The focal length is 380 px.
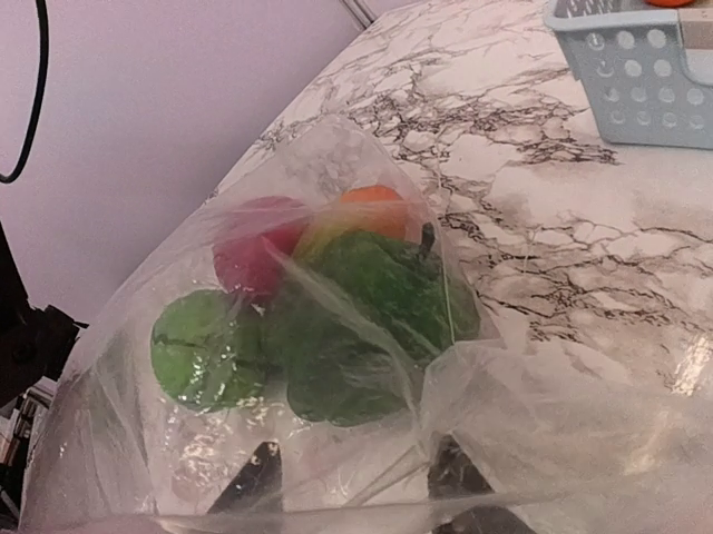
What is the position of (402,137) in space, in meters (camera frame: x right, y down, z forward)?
(0.047, -0.109, 0.316)

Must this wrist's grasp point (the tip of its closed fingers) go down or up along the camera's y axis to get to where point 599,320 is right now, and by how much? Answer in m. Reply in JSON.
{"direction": "up", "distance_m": 0.028}

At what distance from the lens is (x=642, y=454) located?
9.8 centimetres

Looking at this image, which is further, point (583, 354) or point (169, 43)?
point (169, 43)

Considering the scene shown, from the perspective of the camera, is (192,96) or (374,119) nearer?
(374,119)

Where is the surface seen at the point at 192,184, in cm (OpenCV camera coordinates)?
(-27.7, -14.3, 63.9)

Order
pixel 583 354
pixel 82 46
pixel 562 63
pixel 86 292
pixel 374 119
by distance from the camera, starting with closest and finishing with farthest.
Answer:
pixel 583 354 → pixel 562 63 → pixel 374 119 → pixel 82 46 → pixel 86 292

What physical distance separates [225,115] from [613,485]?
0.711m

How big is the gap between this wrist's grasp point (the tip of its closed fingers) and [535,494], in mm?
79

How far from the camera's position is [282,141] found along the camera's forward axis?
512 mm

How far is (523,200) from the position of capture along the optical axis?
0.654ft

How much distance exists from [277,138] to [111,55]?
0.339 metres

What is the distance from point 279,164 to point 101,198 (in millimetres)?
352

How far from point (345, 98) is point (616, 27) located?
1.271 ft

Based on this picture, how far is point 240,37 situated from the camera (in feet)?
1.964

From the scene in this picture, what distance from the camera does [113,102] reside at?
0.521 meters

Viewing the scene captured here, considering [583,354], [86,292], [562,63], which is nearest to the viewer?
[583,354]

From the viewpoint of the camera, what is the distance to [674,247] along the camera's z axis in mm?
127

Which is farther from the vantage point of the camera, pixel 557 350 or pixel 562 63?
pixel 562 63

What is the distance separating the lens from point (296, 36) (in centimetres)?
65.2

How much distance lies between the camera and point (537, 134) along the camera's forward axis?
0.716 ft

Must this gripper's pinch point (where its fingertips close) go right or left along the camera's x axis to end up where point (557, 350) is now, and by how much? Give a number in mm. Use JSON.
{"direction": "right", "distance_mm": 88}

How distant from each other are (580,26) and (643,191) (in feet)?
0.287

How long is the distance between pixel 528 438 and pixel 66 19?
2.537 feet

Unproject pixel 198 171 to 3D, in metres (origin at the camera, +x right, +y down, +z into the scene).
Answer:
(-0.266, -0.165, 0.639)

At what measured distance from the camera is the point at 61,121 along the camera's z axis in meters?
0.481

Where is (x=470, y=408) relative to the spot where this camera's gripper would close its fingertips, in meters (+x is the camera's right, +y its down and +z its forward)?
(0.051, 0.010, 0.057)
